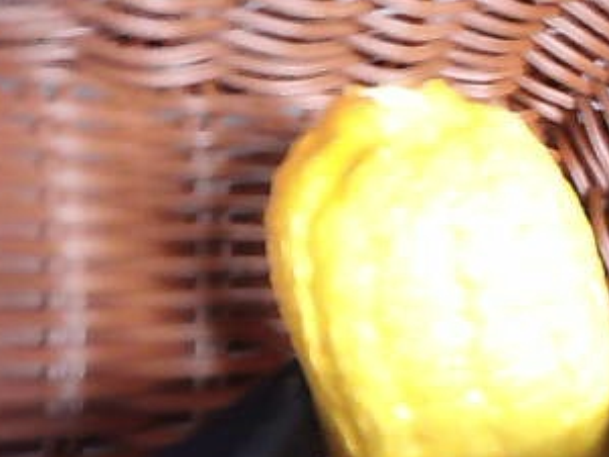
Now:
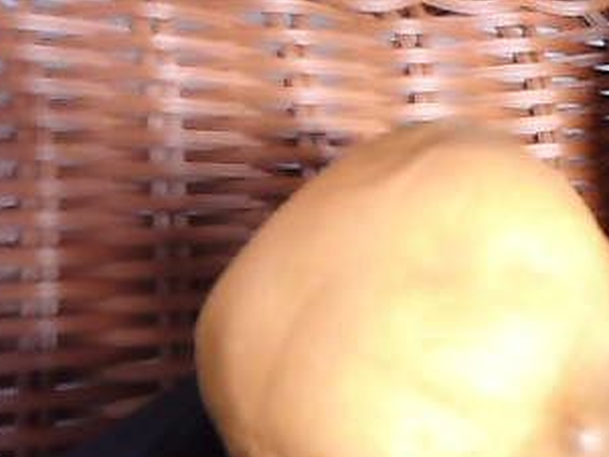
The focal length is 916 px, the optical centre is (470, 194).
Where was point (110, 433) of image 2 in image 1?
on the gripper
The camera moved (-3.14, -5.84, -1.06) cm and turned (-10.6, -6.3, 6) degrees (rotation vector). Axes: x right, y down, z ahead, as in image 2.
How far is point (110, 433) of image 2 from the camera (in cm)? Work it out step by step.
Same point in image 1: it moves with the camera, so can't triangulate
Estimated depth ≈ 10.3 cm
